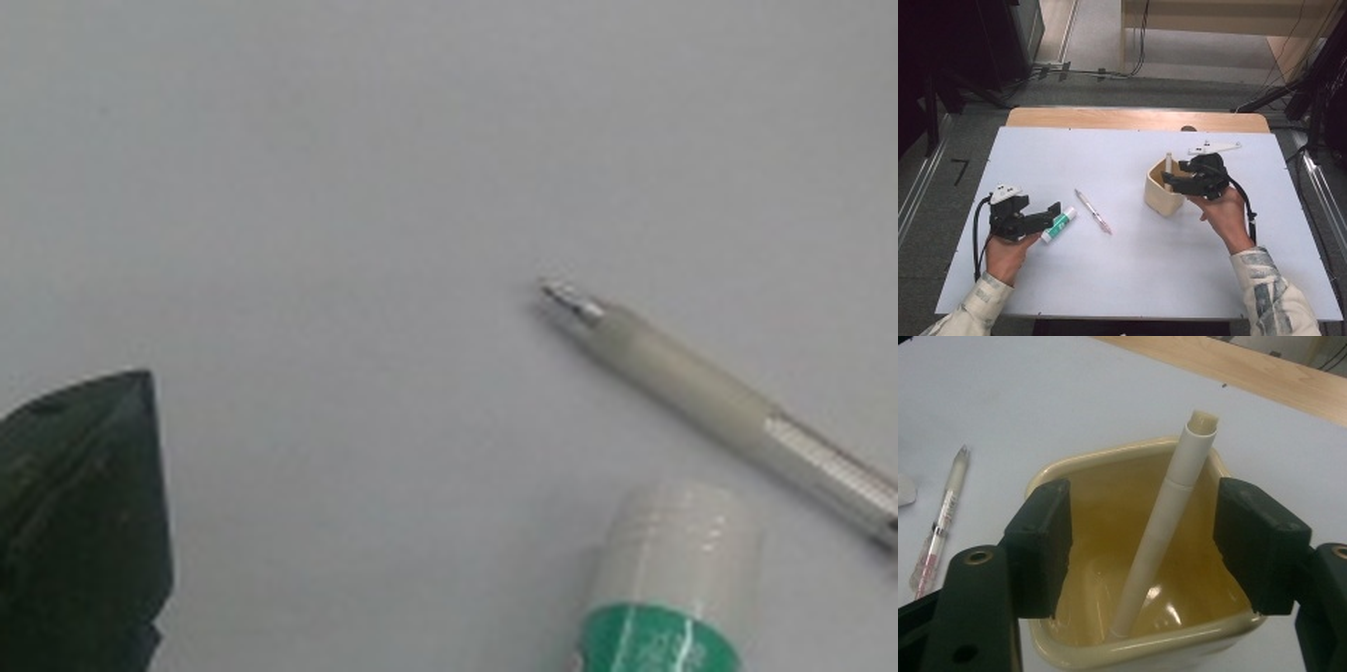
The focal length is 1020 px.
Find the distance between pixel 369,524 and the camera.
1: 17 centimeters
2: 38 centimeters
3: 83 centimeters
1
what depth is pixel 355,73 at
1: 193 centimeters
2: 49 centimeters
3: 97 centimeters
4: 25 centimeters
4
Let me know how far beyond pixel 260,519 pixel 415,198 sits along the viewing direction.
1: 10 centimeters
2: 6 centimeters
2
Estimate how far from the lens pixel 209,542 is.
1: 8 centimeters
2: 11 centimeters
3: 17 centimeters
3
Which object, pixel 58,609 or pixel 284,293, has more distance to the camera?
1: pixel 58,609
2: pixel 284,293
2
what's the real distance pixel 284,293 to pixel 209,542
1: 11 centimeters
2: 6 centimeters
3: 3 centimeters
2
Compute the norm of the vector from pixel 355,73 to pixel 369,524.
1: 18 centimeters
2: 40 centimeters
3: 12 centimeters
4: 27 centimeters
3
